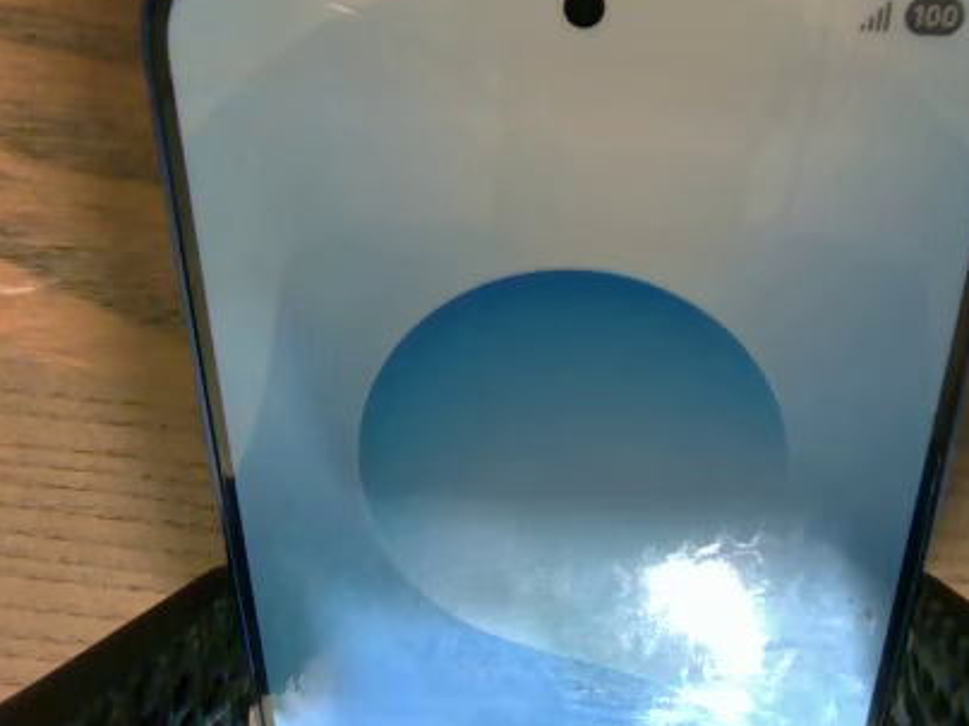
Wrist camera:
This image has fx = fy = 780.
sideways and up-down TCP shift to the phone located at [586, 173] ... right 0.1 cm, up 5.6 cm
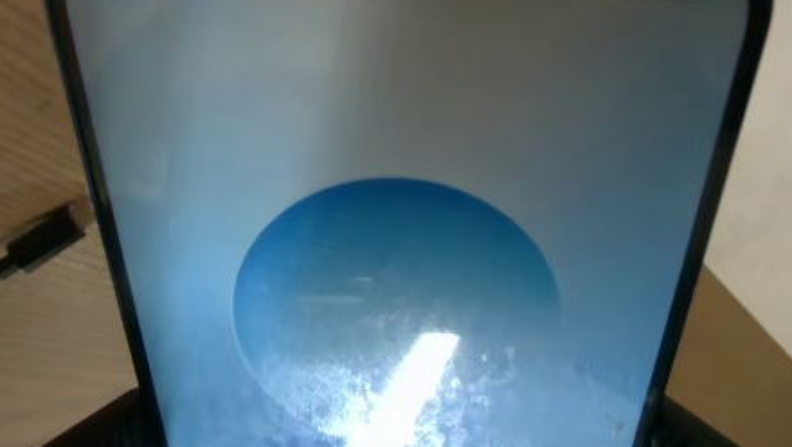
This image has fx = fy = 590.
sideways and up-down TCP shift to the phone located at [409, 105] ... right 0.1 cm, up 5.4 cm
